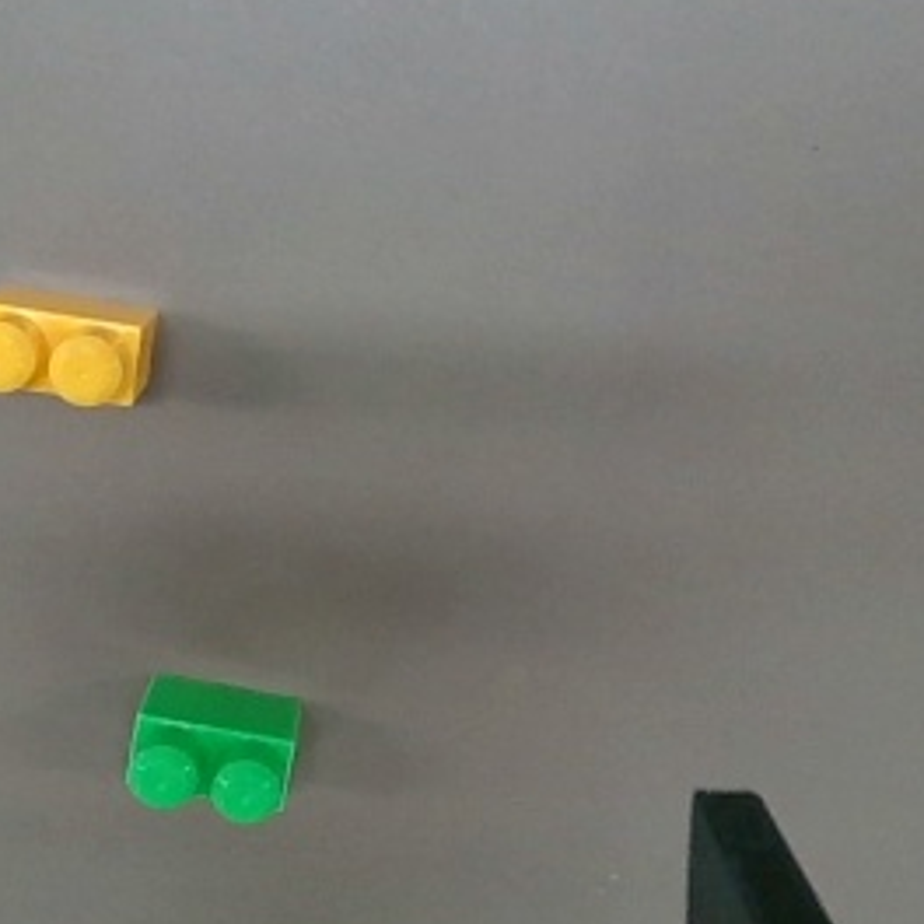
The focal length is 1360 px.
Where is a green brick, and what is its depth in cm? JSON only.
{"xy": [211, 743], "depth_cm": 52.5}
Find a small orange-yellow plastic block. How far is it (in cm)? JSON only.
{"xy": [78, 351], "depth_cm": 48.2}
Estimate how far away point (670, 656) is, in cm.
55.9
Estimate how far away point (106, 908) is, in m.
0.578
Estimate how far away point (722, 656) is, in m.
0.559
